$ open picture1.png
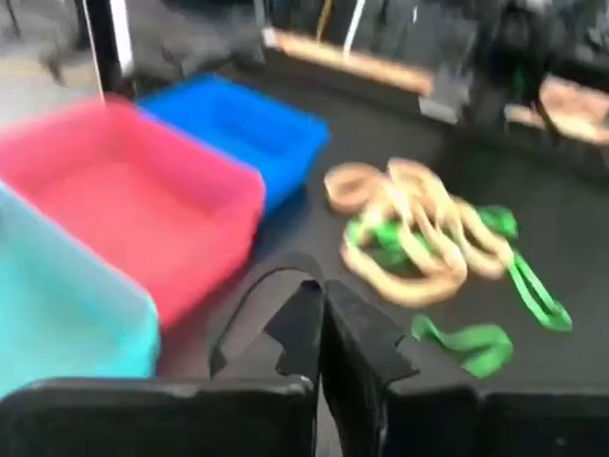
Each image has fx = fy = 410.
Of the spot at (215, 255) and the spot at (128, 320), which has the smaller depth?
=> the spot at (128, 320)
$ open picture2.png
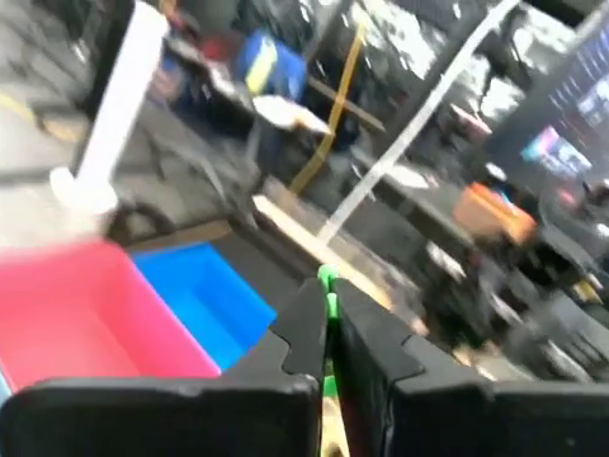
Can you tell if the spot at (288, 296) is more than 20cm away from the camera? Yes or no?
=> yes
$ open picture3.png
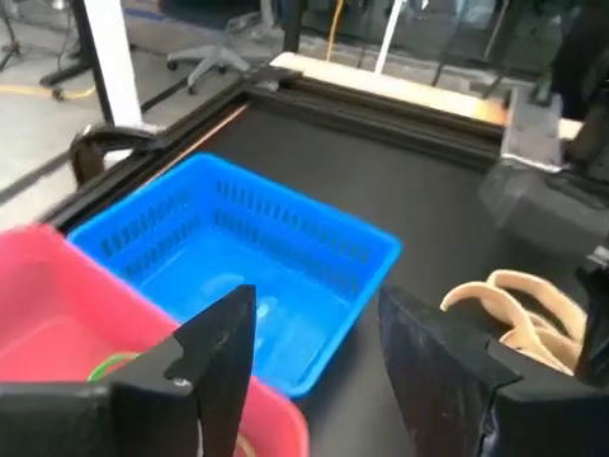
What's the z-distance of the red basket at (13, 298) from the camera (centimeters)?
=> ~21.3cm
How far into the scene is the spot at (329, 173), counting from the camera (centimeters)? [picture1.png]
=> ~44.2cm
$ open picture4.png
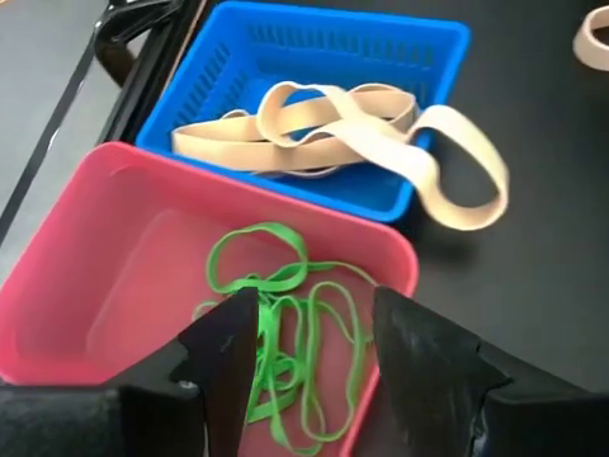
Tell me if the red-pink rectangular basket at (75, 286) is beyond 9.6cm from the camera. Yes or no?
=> yes
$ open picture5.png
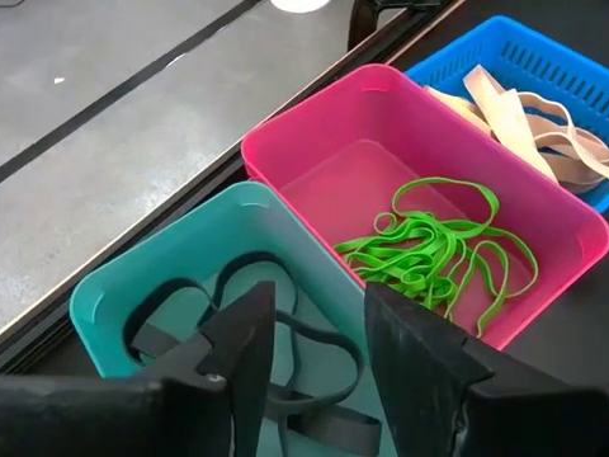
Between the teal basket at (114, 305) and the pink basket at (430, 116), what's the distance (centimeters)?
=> ~23.4cm
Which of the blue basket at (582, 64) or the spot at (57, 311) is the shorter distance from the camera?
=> the spot at (57, 311)
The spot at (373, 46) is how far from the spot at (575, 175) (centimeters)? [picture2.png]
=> ~231.1cm
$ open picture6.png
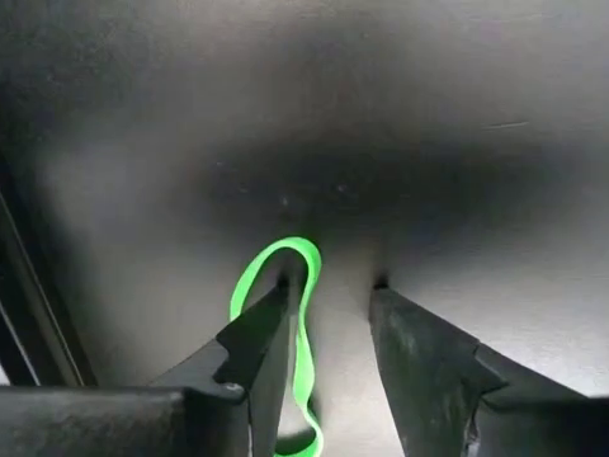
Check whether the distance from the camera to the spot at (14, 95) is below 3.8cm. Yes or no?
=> no
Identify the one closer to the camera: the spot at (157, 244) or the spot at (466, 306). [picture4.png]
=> the spot at (466, 306)
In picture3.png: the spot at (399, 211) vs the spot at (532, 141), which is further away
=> the spot at (532, 141)
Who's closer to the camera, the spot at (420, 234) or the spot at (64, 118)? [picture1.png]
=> the spot at (64, 118)
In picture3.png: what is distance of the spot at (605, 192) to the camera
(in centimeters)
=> ~37.2cm
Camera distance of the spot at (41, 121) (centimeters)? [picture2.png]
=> ~224.1cm
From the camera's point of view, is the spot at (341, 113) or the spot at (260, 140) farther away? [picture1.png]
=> the spot at (341, 113)
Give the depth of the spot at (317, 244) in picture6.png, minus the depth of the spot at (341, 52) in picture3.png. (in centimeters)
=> -269.7cm
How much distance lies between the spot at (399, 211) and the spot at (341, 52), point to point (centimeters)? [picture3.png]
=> ~272.4cm
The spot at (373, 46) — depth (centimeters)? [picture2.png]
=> ~304.3cm
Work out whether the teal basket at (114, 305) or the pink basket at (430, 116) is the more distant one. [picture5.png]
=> the pink basket
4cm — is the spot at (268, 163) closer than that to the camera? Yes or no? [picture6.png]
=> no
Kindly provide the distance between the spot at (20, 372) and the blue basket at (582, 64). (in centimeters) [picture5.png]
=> ~43.3cm
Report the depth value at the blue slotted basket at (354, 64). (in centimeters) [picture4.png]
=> ~25.0cm
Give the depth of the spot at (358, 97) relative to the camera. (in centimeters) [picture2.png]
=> ~309.9cm
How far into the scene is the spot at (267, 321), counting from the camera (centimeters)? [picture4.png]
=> ~21.2cm
